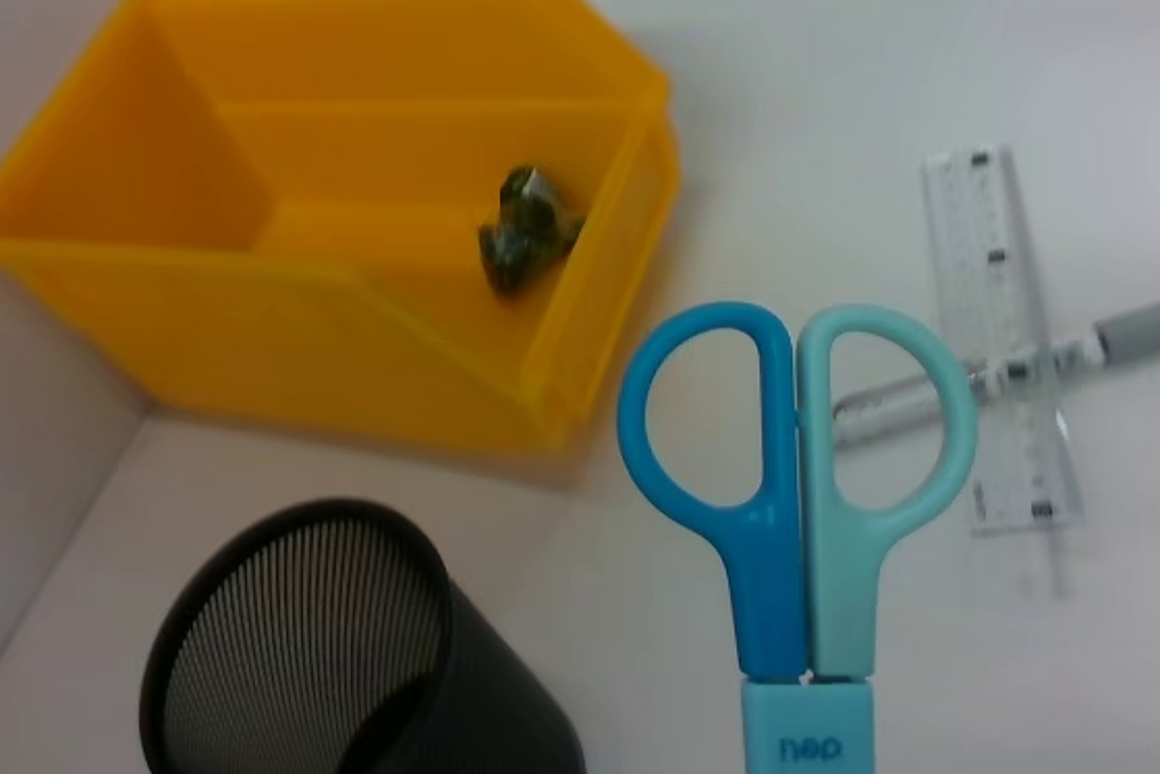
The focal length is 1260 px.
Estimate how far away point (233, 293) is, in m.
0.393
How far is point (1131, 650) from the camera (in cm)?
32.9
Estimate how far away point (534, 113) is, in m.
0.463
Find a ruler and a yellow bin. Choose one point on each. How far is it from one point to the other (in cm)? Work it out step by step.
Ruler: pixel (995, 318), depth ~ 40.3 cm
Yellow bin: pixel (247, 198), depth ~ 55.8 cm
Gap in the image plane ~ 27.3 cm
Depth gap = 55.8 - 40.3 = 15.5 cm
Straight-line distance = sqrt(gap in the image plane**2 + depth gap**2) = sqrt(27.3**2 + 15.5**2) = 31.4 cm
